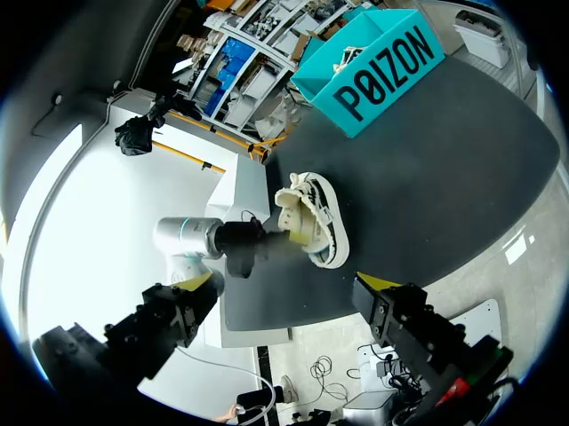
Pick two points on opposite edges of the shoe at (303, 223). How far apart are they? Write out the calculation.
Real size ≈ 11.7 cm
Edge pixels: (283, 229), (339, 213)
Size in pixels = √((339 − 283)² + (229 − 213)²) = 58 px
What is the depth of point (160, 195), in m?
1.549
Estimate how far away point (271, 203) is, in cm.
67.2
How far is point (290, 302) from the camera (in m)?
0.440
